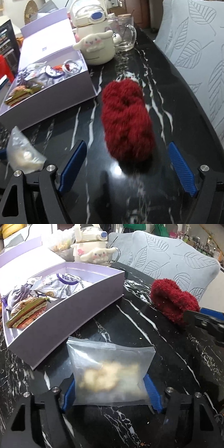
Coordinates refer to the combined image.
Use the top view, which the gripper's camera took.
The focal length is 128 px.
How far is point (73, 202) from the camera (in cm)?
11.2
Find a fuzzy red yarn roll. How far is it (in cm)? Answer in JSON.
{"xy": [128, 122], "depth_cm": 11.4}
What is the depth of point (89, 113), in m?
0.21
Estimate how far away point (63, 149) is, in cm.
16.7
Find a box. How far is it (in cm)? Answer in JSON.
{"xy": [51, 102], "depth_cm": 20.2}
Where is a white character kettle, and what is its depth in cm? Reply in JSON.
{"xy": [95, 42], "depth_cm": 25.8}
